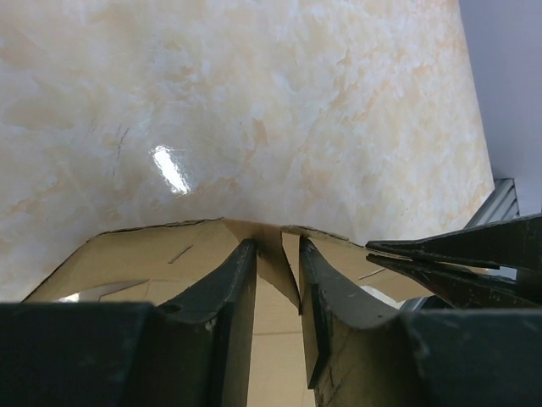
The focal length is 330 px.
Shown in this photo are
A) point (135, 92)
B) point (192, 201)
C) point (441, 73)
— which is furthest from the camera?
point (441, 73)

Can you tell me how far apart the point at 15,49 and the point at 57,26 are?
27mm

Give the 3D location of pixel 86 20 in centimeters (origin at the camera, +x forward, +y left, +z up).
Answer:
(20.5, 11.8, 11.5)

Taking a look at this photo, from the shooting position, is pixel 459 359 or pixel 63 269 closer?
pixel 459 359

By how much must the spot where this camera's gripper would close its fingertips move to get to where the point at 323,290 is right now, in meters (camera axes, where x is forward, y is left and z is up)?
(-0.062, -0.012, -0.004)

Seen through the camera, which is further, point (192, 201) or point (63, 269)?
point (192, 201)

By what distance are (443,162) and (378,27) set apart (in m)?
0.21

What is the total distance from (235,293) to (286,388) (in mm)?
263

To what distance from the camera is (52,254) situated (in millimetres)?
198

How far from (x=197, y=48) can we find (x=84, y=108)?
9.5 cm

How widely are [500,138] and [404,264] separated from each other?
1.825 feet

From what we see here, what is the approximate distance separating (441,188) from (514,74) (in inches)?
9.49

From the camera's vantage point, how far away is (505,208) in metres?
0.61

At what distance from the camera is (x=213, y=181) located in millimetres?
261

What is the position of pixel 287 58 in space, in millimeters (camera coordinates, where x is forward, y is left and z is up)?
(301, -11, 132)

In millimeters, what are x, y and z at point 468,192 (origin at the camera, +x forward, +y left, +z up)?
(528, -311, 19)

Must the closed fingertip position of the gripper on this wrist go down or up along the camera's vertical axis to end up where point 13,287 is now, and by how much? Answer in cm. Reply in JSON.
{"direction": "down", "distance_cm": 2.8}

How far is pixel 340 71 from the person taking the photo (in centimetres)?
34.4

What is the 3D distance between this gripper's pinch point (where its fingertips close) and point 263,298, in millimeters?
149

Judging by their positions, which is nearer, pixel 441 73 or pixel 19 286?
pixel 19 286

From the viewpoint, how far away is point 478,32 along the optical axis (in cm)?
52.1

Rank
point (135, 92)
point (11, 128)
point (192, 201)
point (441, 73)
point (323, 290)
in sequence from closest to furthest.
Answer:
point (323, 290) < point (11, 128) < point (135, 92) < point (192, 201) < point (441, 73)

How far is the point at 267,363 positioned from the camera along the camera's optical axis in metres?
0.29

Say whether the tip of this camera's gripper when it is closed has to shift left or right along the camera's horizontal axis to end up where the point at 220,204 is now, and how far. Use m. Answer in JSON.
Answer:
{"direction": "left", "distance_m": 0.045}

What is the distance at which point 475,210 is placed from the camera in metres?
0.55

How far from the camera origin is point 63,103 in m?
0.20

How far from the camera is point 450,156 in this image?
0.49 metres
